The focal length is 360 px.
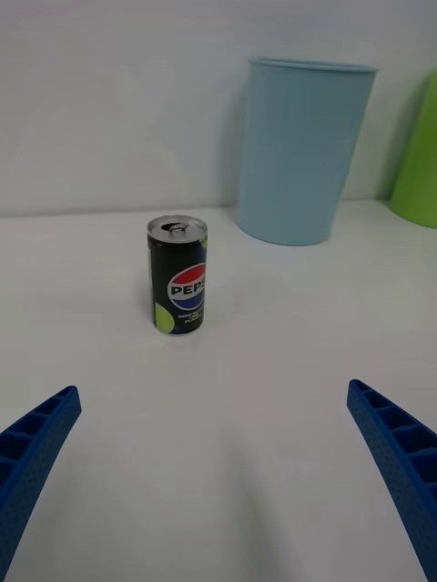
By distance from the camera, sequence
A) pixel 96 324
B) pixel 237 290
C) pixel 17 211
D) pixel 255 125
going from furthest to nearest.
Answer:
pixel 17 211 → pixel 255 125 → pixel 237 290 → pixel 96 324

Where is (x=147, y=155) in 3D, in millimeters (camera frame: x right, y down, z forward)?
(-107, -213, 554)

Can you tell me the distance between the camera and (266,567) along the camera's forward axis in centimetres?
18.8

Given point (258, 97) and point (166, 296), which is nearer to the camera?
point (166, 296)

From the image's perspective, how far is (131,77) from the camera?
19.28 inches

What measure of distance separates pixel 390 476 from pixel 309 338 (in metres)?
0.24

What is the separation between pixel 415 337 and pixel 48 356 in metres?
0.35

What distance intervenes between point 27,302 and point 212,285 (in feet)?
0.67

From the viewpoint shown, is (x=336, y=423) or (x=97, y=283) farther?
(x=97, y=283)

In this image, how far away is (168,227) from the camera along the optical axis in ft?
1.02

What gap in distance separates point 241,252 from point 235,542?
1.191 ft

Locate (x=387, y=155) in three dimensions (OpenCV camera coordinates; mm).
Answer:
(309, -250, 644)

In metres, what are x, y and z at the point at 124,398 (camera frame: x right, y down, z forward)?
(-0.072, 0.082, 0.276)

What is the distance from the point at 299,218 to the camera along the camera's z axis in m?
0.50

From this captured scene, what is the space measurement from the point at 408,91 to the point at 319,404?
0.57 m

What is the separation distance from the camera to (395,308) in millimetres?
397

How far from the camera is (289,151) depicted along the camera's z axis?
17.69 inches

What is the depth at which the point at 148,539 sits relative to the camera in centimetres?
19.6

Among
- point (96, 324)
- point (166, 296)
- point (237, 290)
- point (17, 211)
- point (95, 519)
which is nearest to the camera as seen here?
point (95, 519)

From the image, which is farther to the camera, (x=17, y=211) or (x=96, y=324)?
(x=17, y=211)

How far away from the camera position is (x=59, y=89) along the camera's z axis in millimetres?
477

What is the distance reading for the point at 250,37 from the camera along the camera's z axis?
49.4 cm

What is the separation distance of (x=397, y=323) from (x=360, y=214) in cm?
31.8
